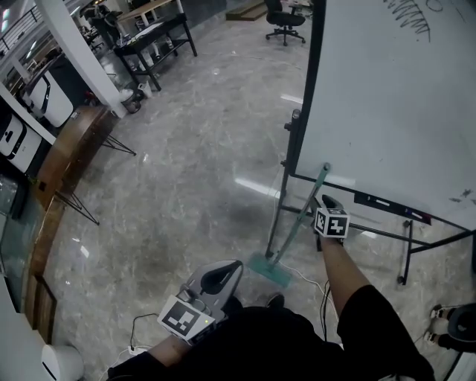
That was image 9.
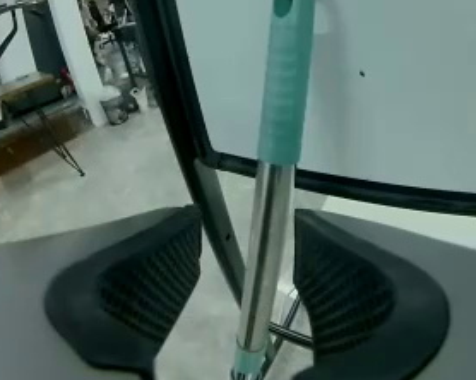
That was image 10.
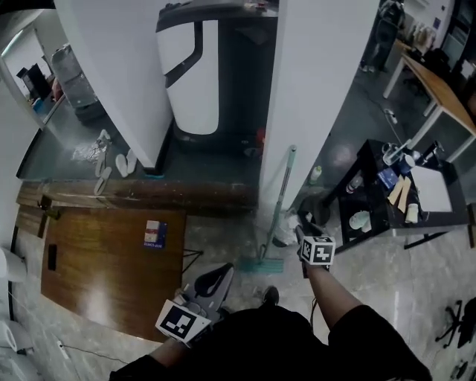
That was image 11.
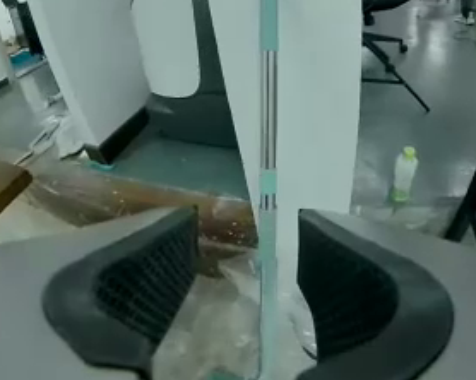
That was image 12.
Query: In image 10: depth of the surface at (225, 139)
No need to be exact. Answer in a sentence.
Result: Seen from the camera, the surface at (225, 139) lies at a depth of 0.2 m.
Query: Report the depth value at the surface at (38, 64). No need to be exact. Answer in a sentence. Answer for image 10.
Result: The distance between the lens and the surface at (38, 64) is 2.0 m.
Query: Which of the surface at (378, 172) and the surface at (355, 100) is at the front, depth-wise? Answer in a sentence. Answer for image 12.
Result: Between the surface at (378, 172) and the surface at (355, 100), the one more in the foreground is the surface at (355, 100).
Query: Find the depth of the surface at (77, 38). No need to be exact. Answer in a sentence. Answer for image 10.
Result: From the look of it, the surface at (77, 38) is 1.8 m from the camera.
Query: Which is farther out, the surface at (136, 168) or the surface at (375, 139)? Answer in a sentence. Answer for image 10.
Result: Between the surface at (136, 168) and the surface at (375, 139), the one lying at greater depth is the surface at (136, 168).
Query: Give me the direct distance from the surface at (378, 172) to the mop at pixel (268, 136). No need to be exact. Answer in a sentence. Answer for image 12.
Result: Going straight from the surface at (378, 172) to the mop at pixel (268, 136) covers 0.7 m.
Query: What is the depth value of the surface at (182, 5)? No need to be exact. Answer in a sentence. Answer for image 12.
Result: The range from the camera to the surface at (182, 5) is 0.7 m.
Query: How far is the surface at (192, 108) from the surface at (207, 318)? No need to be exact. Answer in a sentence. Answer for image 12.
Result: Measured in 3D, the distance from the surface at (192, 108) to the surface at (207, 318) is 0.7 m.
